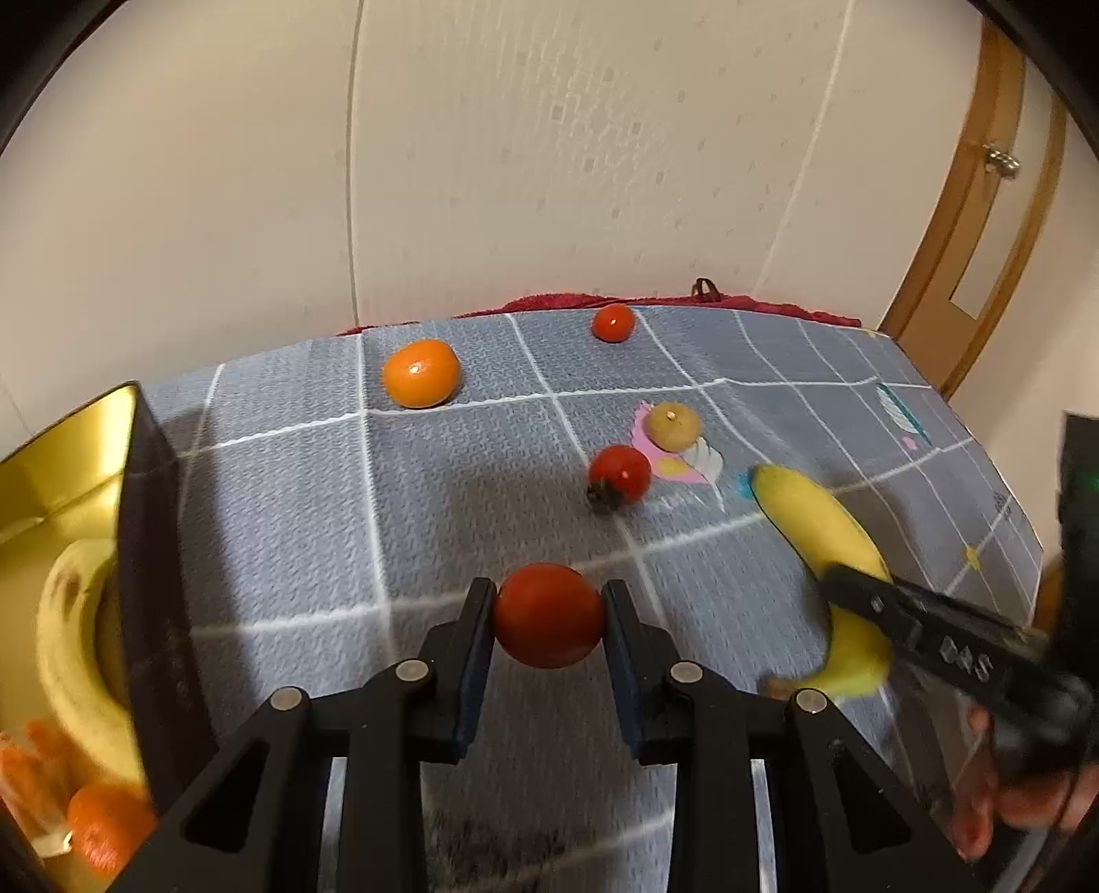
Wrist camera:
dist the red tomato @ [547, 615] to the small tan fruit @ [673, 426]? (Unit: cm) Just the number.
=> 13.9
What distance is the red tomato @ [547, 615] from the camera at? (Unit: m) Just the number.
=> 0.102
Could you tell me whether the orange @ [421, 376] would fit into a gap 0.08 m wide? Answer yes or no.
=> yes
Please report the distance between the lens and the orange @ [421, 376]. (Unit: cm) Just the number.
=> 19.8
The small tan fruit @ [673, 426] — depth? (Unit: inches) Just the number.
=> 8.2
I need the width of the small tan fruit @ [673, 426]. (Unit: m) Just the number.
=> 0.028
